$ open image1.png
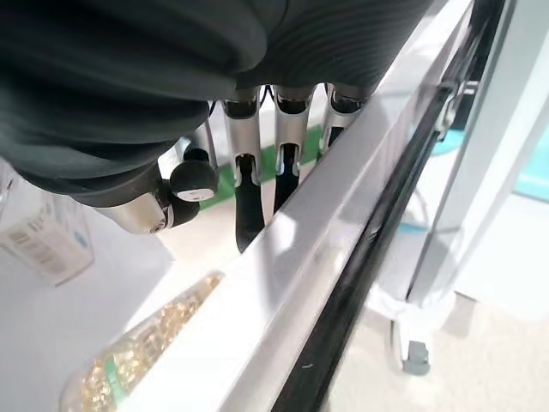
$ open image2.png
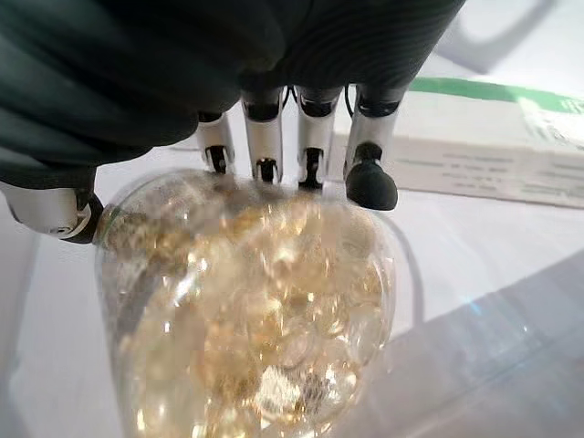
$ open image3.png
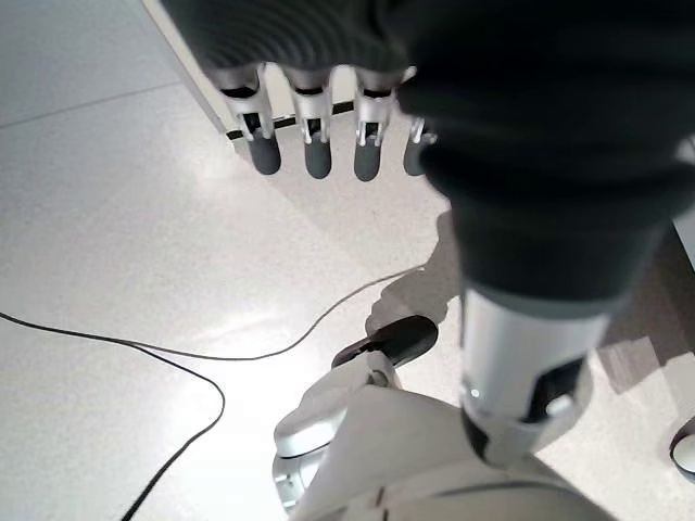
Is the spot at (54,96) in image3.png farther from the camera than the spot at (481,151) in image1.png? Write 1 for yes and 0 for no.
1

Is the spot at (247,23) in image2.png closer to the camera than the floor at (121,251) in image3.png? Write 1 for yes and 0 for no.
1

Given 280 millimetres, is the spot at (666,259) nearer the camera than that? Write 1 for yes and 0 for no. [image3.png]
0

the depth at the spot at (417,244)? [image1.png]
Around 398 millimetres.

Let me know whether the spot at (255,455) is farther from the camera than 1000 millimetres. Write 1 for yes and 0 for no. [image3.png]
0

